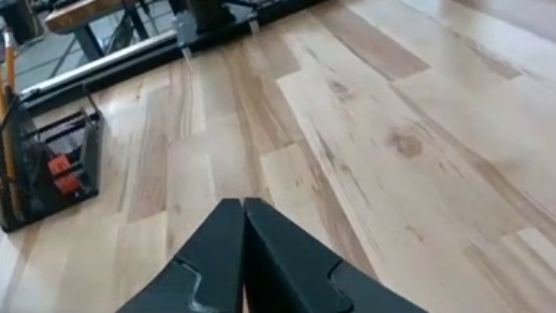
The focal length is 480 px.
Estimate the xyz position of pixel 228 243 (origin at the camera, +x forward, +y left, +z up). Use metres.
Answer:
(0.080, 0.009, -0.014)

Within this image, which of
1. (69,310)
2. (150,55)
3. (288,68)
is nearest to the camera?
(69,310)

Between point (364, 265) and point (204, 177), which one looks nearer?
point (364, 265)

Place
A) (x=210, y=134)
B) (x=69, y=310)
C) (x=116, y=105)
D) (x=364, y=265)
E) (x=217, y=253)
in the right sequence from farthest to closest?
1. (x=116, y=105)
2. (x=210, y=134)
3. (x=69, y=310)
4. (x=364, y=265)
5. (x=217, y=253)

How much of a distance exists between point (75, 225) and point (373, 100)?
296mm

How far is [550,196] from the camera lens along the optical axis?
0.984ft

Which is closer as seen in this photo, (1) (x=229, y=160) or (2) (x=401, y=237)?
(2) (x=401, y=237)

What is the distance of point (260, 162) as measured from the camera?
41.5cm

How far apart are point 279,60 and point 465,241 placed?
0.35 m

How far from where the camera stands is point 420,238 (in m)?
0.30

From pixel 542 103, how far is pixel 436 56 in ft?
0.41

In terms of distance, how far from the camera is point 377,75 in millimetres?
479

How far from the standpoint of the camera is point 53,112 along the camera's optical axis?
69.3 cm

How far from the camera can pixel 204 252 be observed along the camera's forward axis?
7.6cm

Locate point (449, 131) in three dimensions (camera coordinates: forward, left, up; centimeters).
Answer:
(37.5, -12.5, 1.9)

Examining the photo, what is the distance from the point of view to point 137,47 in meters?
0.78

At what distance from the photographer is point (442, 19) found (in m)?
0.54

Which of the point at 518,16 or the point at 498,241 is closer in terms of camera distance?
the point at 498,241

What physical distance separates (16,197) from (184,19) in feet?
1.50

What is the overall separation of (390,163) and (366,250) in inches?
3.34

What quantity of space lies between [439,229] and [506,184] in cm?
5.4

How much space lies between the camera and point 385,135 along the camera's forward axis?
0.40 meters

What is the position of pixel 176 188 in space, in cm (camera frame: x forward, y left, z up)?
(42.0, 9.2, -2.9)
